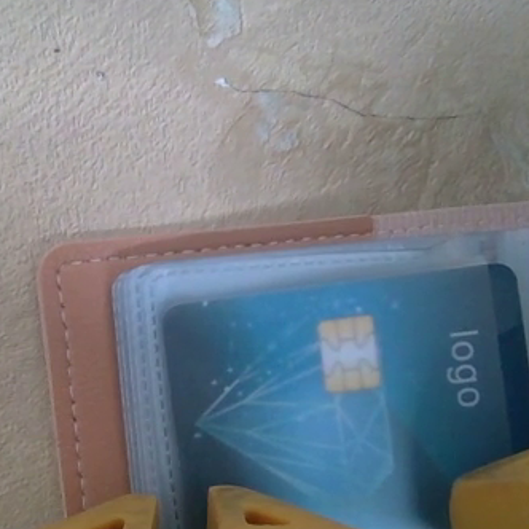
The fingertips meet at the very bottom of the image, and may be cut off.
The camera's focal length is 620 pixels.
Query: Based on the wrist camera, what up or down move of the end effector aligns it with the blue chip credit card near <309, 392> (mm)?
Result: 16 millimetres up relative to the gripper axis.
Query: Whether the blue chip credit card near <309, 392> is to the gripper's right. (yes/no)
Result: Yes.
Query: Whether the open tan card holder near <83, 375> is to the gripper's right. (yes/no)
Result: No.
Query: How far must I push the gripper forward so the fingertips line up with the open tan card holder near <83, 375> (mm)?
Result: Still 13 millimetres.
Query: how far is the open tan card holder near <83, 375> off the gripper line vertically in the hand cam
Give it in mm.
Result: I'd say 17 millimetres up.
